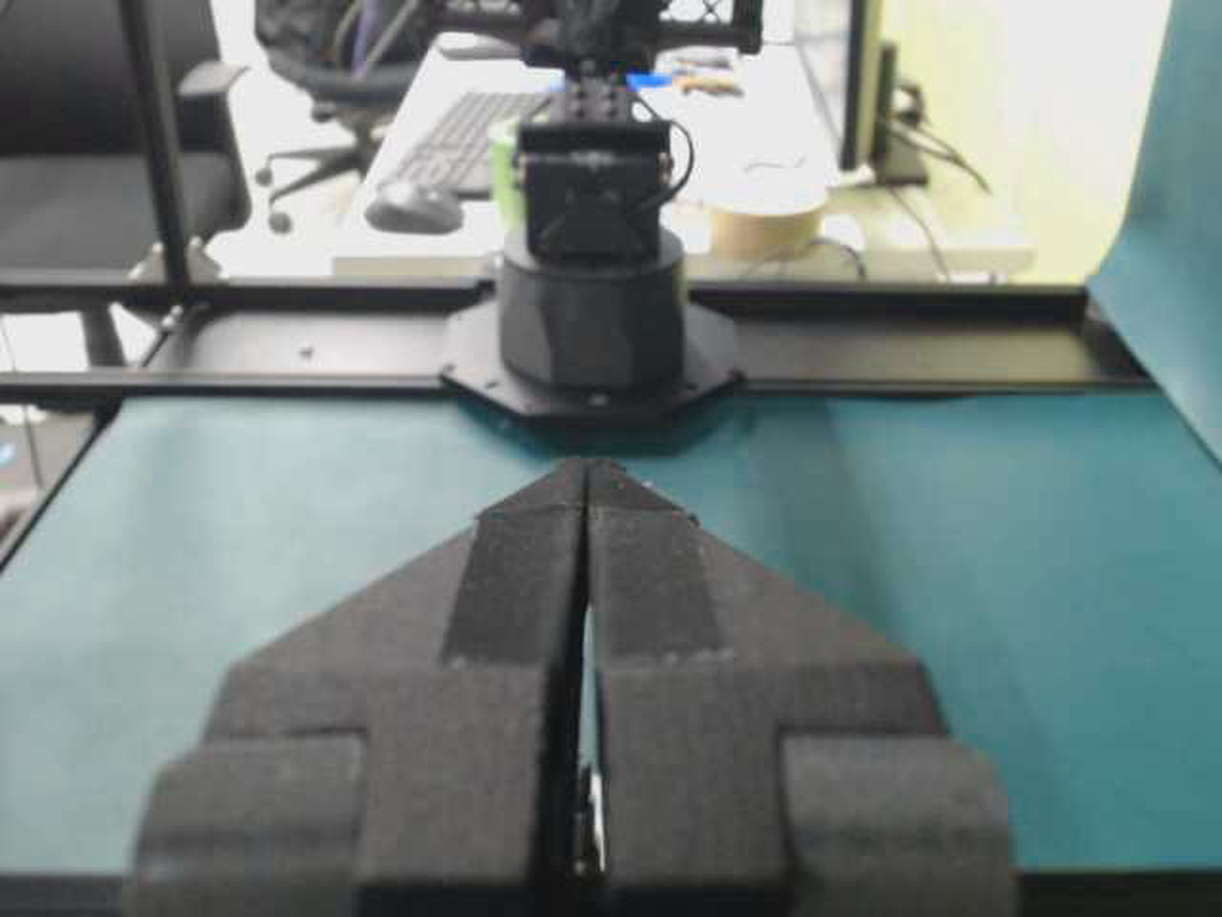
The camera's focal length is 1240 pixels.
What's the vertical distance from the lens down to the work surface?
0.330 m
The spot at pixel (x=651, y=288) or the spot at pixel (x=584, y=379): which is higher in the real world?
the spot at pixel (x=651, y=288)
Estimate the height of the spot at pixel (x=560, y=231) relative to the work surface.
0.113 m
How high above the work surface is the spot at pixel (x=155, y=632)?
0.000 m
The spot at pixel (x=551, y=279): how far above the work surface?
0.089 m
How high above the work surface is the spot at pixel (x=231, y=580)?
0.000 m
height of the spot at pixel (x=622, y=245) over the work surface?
0.105 m
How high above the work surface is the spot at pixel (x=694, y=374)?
0.021 m
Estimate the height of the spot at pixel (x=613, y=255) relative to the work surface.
0.099 m
